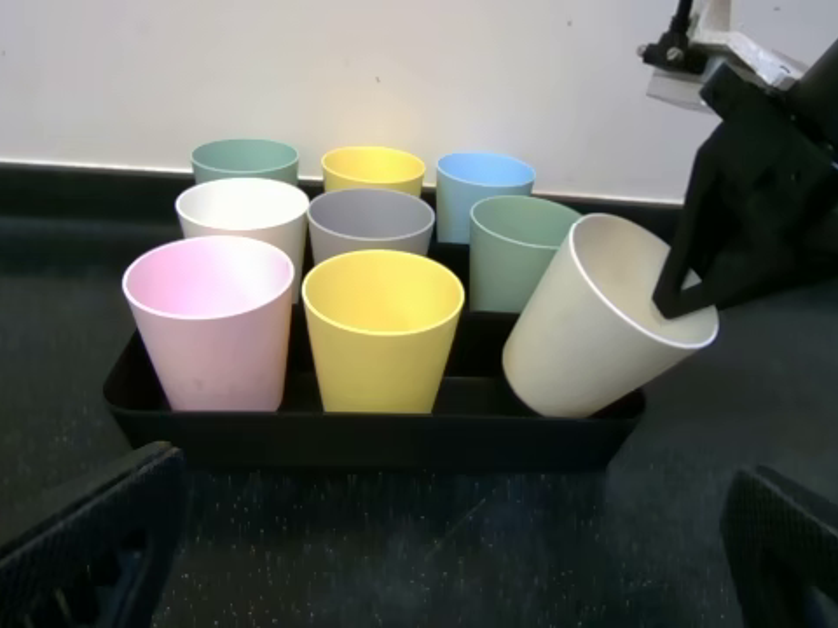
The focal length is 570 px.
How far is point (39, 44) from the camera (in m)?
0.421
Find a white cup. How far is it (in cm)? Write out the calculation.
Location: (590, 346)
Opposite edges: (550, 265), (639, 384)
Span in the image = sqrt((639 - 550)^2 + (384 - 265)^2) = 149 px
Physical span ≈ 6.4 cm
Distance = focal length * physical span / span in the image = 570 * 6.4 / 149 = 24.5 cm
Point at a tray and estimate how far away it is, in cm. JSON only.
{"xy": [482, 435], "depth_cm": 27.0}
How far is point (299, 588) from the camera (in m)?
0.231
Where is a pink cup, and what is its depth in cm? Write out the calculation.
Location: (206, 285)
Opposite edges: (208, 238), (208, 409)
Span in the image = 409 - 238 = 171 px
Physical span ≈ 8.5 cm
Distance = focal length * physical span / span in the image = 570 * 8.5 / 171 = 28.3 cm
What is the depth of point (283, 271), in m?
0.279
